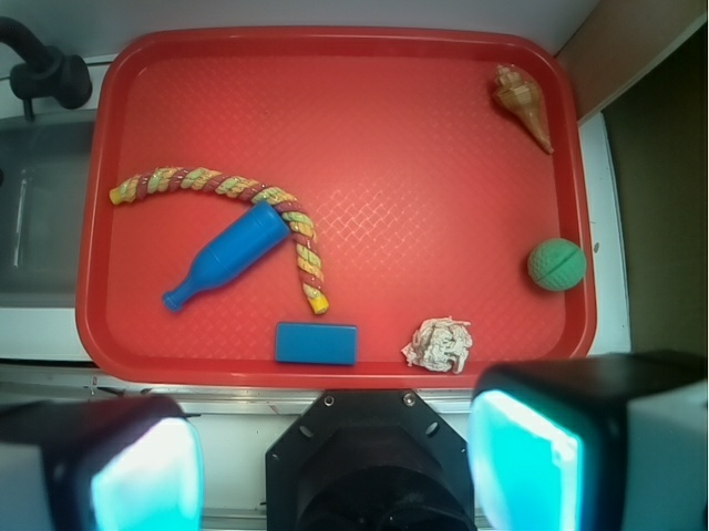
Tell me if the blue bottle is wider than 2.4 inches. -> No
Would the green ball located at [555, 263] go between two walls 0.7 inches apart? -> No
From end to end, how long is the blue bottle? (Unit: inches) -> 4.3 inches
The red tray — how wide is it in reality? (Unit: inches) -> 16.1 inches
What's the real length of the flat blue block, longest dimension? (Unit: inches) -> 2.4 inches
